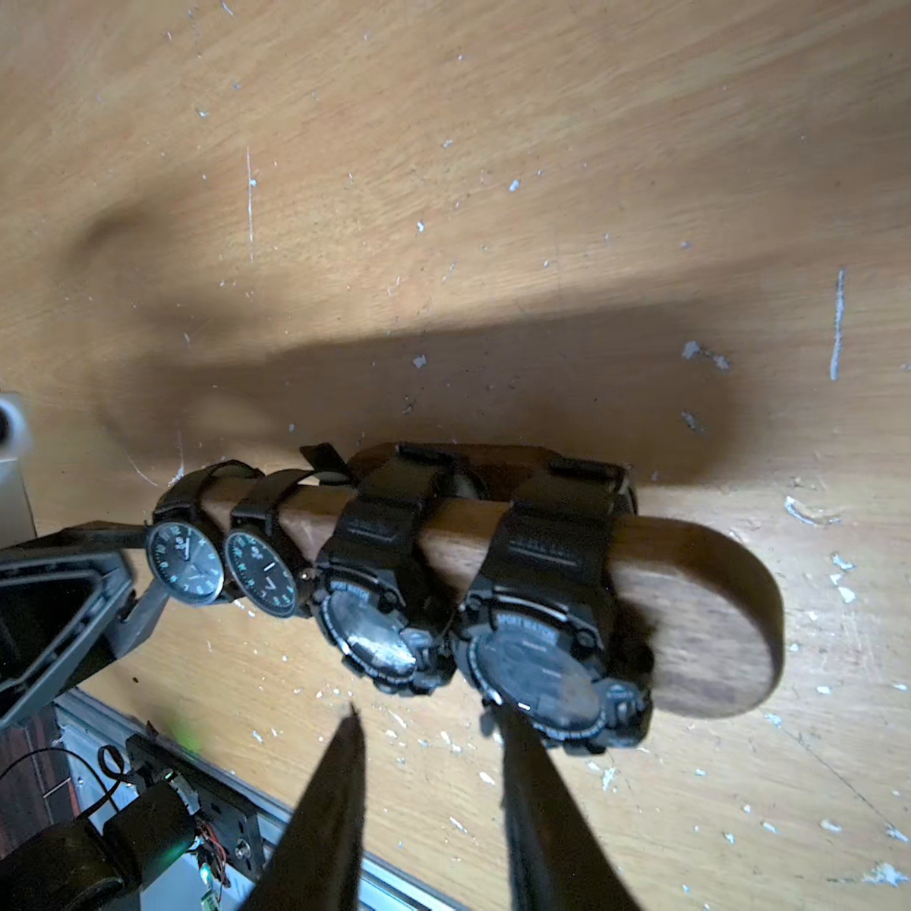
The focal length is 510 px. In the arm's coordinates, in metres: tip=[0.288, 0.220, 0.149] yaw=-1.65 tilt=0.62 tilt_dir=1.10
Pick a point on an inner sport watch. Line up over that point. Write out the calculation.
Inner sport watch: at (376, 639)
Where the gripper would land: (509, 637)
Gap right in the image ≈ -0.047 m
Gap up in the image ≈ -0.020 m
Image right, in the arm's axes = (cos(yaw), sin(yaw)) = (cos(-1.65), sin(-1.65)) = (-0.079, -0.997)
Image up, in the arm's axes = (-sin(yaw), cos(yaw)) = (0.997, -0.079)
Move = gap right · image right + gap up · image up = -0.047 · (-0.079, -0.997) + (-0.020) · (0.997, -0.079) = (-0.016, 0.048) m
Target = tip + move = (0.288, 0.220) + (-0.016, 0.048) = (0.272, 0.268) m
Distance to move = √((-0.016)² + 0.048²) = 0.051 m
Lined up to begin with (within 0.02 m)? 0.051 ≥ 0.02, so no
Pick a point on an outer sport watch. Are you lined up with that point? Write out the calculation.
Outer sport watch: at (543, 679)
Where the gripper would land: (509, 637)
Gap right in the image ≈ 0.008 m
Gap up in the image ≈ -0.011 m
Image right, in the arm's axes = (cos(yaw), sin(yaw)) = (cos(-1.65), sin(-1.65)) = (-0.079, -0.997)
Image up, in the arm's axes = (-sin(yaw), cos(yaw)) = (0.997, -0.079)
Move = gap right · image right + gap up · image up = 0.008 · (-0.079, -0.997) + (-0.011) · (0.997, -0.079) = (-0.012, -0.007) m
Target = tip + move = (0.288, 0.220) + (-0.012, -0.007) = (0.276, 0.213) m
Distance to move = √((-0.012)² + (-0.007)²) = 0.014 m
Lined up (within 0.02 m)? 0.014 < 0.02, so yes
